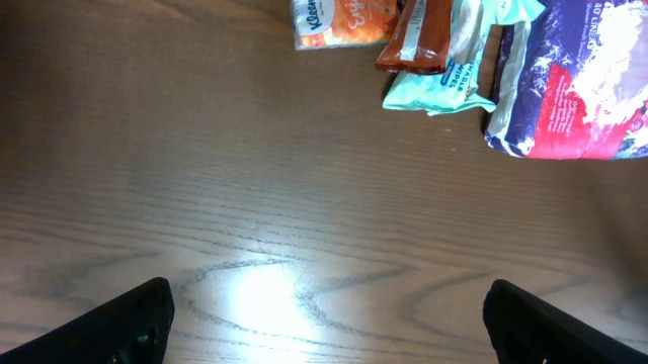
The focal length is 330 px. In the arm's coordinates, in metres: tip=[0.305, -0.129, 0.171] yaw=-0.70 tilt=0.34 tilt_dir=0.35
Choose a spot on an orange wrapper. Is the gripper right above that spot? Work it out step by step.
Orange wrapper: at (336, 23)
Where the gripper would land: (287, 187)
Offset right in the image ~ 0.032 m
Offset up in the image ~ 0.119 m
Image right, in the arm's axes = (cos(yaw), sin(yaw)) = (cos(-0.70), sin(-0.70)) = (0.765, -0.644)
Image up, in the arm's axes = (-sin(yaw), cos(yaw)) = (0.644, 0.765)
Move = offset right * image right + offset up * image up = 0.032 * (0.765, -0.644) + 0.119 * (0.644, 0.765) = (0.101, 0.070) m
Goal = tip + move = (0.305, -0.129) + (0.101, 0.070) = (0.406, -0.059) m
Length of the move = sqrt(0.101**2 + 0.070**2) = 0.123 m
Lined up (within 0.02 m)? 0.123 >= 0.02, so no
